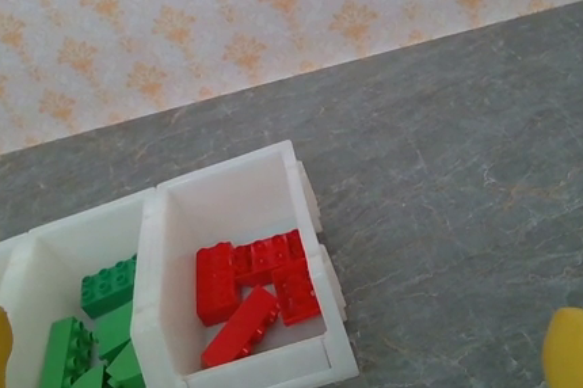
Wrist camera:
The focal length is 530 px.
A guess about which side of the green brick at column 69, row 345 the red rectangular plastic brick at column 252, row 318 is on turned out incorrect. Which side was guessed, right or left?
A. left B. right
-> A
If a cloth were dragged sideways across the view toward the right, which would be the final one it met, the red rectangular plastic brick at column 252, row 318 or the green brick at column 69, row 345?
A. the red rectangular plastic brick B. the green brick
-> A
